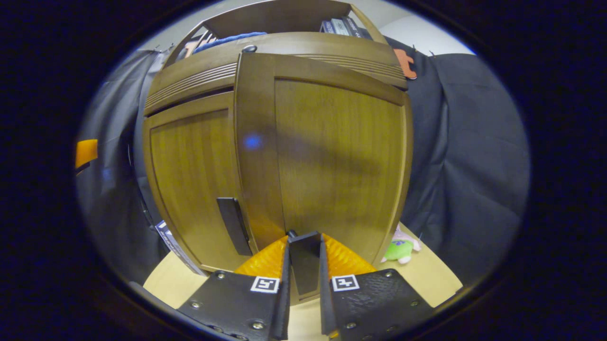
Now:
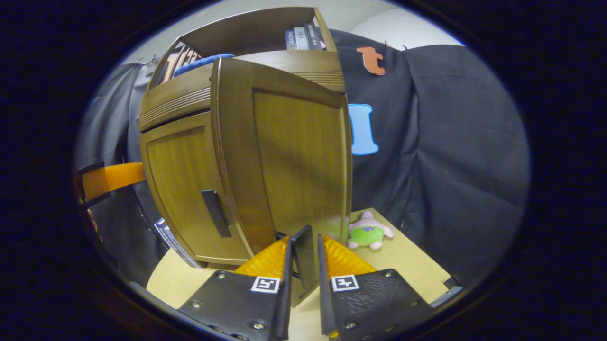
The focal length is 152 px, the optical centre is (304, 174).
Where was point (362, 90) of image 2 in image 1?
hidden
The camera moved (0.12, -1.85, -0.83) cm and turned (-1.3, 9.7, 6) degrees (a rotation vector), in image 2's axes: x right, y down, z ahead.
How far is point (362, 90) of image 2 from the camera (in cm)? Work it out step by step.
Same point in image 1: hidden, so can't triangulate
Depth by eye ≈ 57.3 cm
